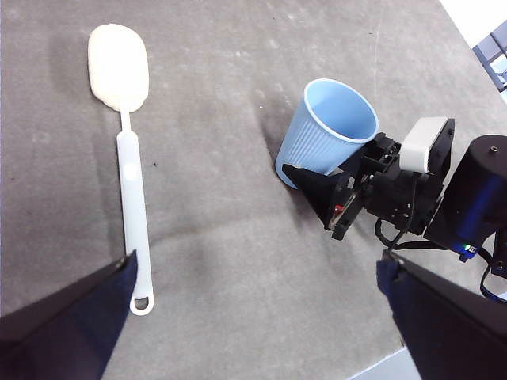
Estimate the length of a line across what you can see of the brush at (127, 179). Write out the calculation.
True span ≈ 27.3 cm
Edges: (114, 24), (139, 315)
Span in the image = √((139 - 114)² + (315 - 24)²) = 292 px
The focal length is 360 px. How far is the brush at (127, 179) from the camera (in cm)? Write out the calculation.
Depth = focal length · true span / span in the image = 360 · 27.3 / 292 = 33.7 cm
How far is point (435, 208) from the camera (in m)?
0.330
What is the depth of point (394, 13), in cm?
78.6
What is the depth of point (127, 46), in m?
0.349
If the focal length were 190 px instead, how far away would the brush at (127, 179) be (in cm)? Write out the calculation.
Depth = focal length · true span / span in the image = 190 · 27.3 / 292 = 17.8 cm
